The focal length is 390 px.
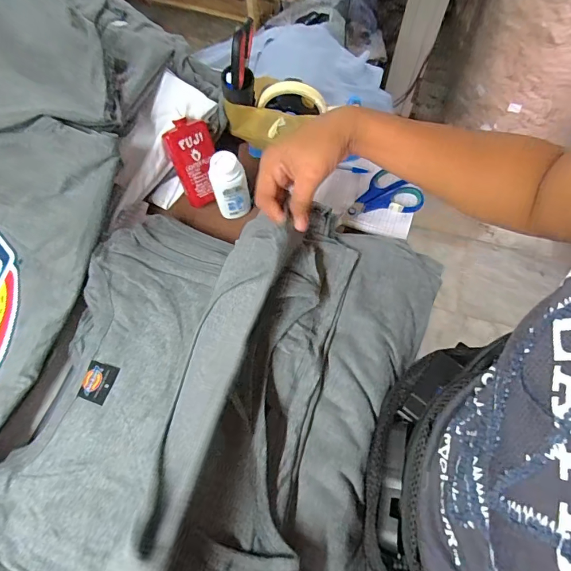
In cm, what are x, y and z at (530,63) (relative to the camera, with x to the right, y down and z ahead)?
(62.8, -56.8, 100.9)

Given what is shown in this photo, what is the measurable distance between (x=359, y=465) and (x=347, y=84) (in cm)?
66.8

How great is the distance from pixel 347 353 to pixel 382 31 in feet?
5.472

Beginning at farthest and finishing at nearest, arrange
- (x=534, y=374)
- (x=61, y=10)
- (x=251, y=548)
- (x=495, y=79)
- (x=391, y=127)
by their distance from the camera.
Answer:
(x=495, y=79)
(x=61, y=10)
(x=391, y=127)
(x=251, y=548)
(x=534, y=374)

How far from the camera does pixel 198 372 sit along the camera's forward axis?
0.373 meters

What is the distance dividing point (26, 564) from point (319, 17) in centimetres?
171.7

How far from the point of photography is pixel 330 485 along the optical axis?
1.280 feet

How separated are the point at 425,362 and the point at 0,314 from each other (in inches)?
18.44

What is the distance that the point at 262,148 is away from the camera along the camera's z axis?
0.570 m

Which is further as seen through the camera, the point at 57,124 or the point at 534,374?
the point at 57,124

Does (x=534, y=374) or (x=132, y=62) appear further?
(x=132, y=62)

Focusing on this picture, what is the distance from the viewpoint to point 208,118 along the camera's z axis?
52.8 centimetres

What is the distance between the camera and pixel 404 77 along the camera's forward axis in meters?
1.633

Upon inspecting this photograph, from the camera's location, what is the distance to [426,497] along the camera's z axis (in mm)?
308

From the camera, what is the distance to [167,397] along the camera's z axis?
1.365ft

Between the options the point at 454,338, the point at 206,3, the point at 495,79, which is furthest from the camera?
the point at 206,3

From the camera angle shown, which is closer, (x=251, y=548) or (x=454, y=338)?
(x=251, y=548)

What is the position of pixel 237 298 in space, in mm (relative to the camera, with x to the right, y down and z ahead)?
(-47, 13, 389)

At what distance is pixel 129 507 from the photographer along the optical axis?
0.376 metres

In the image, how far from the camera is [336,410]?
410 millimetres

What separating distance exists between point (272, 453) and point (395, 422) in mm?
124

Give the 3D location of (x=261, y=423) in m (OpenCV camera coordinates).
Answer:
(-0.022, 0.129, 0.367)

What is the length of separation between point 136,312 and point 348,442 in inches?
10.50
